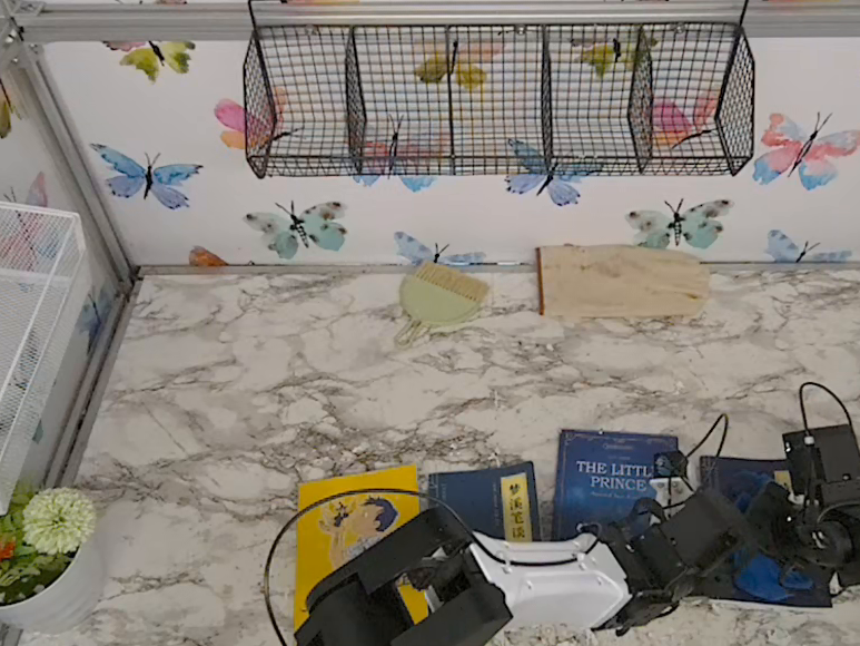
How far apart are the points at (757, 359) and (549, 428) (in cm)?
30.9
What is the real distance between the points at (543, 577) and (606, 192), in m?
0.70
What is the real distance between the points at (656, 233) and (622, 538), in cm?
61.2
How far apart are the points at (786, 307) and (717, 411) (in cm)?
22.1
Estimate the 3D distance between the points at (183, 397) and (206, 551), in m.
0.23
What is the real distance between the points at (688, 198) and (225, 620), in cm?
81.3
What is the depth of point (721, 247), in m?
1.25
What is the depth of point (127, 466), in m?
1.03
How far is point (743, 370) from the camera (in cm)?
112.2
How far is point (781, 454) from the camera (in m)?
1.03
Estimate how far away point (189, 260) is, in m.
1.26
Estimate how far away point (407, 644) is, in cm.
53.3
